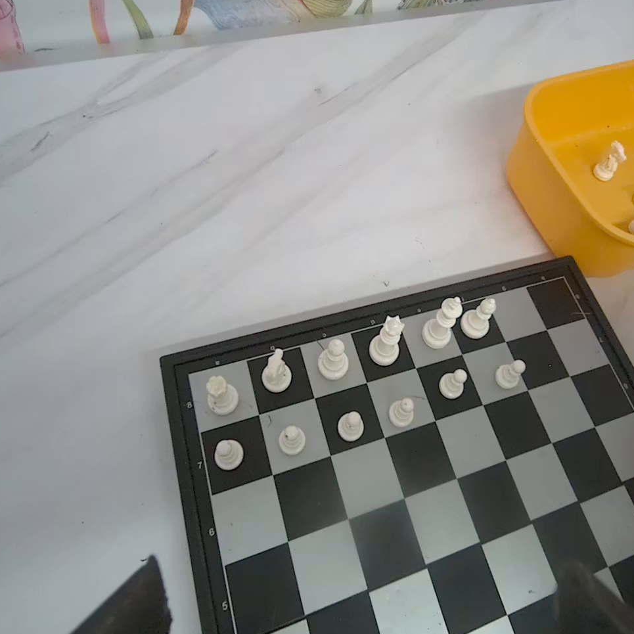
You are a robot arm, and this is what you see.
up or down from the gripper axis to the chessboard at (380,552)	down
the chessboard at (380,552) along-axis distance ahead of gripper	0.113 m
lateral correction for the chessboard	right
